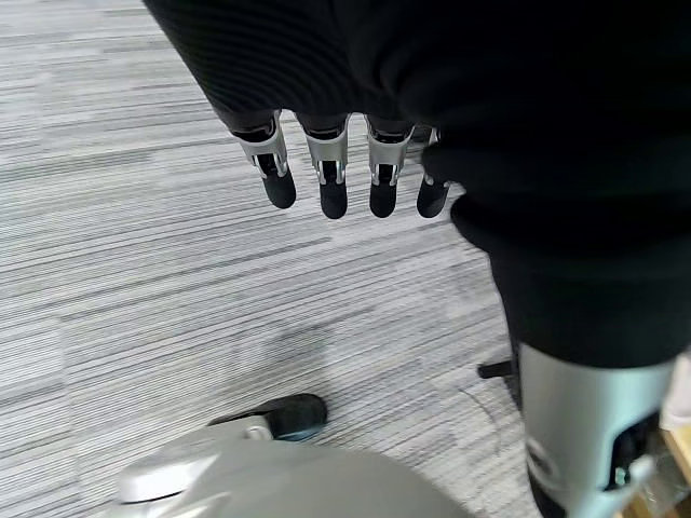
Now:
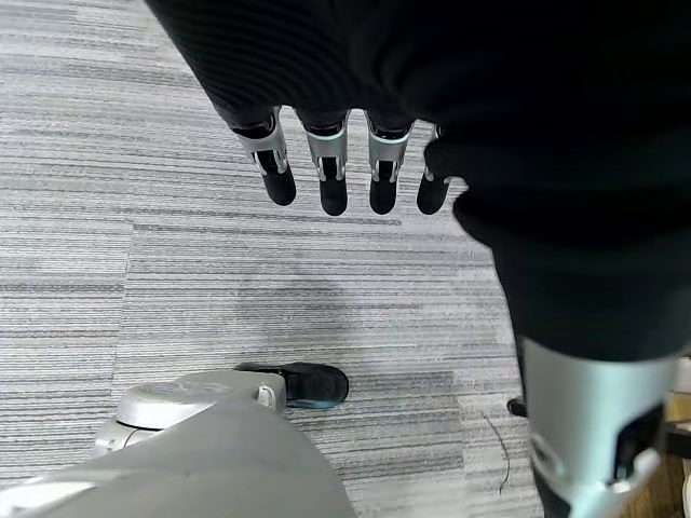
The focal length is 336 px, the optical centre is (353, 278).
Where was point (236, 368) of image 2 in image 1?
[210, 425]
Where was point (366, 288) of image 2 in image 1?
[316, 308]
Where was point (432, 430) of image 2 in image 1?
[418, 419]
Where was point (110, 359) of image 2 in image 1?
[71, 462]
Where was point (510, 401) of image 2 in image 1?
[479, 368]
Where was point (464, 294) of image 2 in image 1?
[408, 285]
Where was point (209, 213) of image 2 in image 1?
[136, 283]
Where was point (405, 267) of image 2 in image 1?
[346, 276]
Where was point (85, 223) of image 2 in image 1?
[7, 331]
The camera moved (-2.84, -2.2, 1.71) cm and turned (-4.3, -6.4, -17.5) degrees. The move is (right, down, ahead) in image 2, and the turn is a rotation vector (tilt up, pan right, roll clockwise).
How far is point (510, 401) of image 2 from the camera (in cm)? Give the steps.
Same point in image 1: (479, 368)
Lens distortion: small
With the camera's turn undone = (479, 368) rotated by (4.3, 6.4, 17.5) degrees = (489, 385)
Disparity in x = 489 - 510 = -21 px
Pixels from centre = 489 - 353 = 136 px
Depth = (focal length * move right - pixels from centre * move ahead) / disparity = (336 * (-2.84) - 136 * 1.71) / (-21) = (-954.24 - 232.56) / (-21) = -1186.8 / (-21) = 56.5 cm
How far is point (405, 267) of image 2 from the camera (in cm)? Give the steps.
Same point in image 1: (346, 276)
Lens distortion: small
With the camera's turn undone = (346, 276) rotated by (4.3, 6.4, 17.5) degrees = (388, 255)
Disparity in x = 388 - 405 = -17 px
Pixels from centre = 388 - 353 = 35 px
Depth = (focal length * move right - pixels from centre * move ahead) / disparity = (336 * (-2.84) - 35 * 1.71) / (-17) = (-954.24 - 59.85) / (-17) = -1014.09 / (-17) = 59.7 cm
